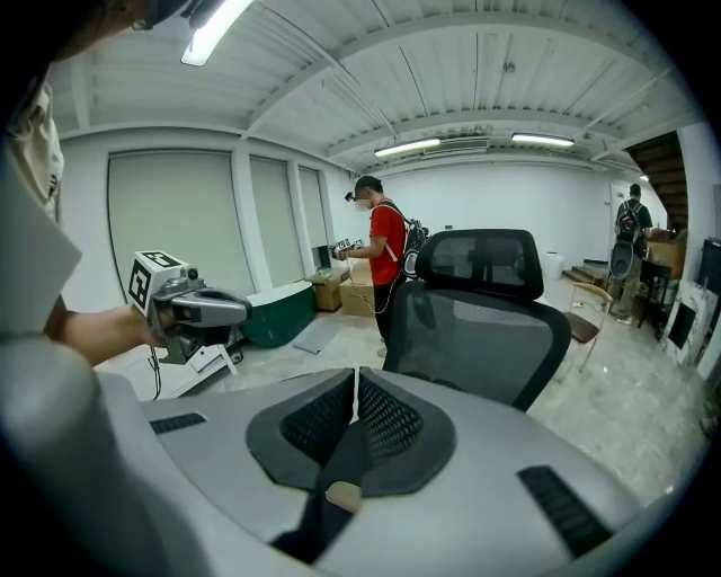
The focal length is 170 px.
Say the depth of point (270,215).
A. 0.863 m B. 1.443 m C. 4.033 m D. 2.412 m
D

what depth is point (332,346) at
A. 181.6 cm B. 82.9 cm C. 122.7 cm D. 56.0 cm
A

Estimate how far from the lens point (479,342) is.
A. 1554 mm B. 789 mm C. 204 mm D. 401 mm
D

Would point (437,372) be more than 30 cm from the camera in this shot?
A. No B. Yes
B

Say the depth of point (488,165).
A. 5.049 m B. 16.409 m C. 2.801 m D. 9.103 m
C

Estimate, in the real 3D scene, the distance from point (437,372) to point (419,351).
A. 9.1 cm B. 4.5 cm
A

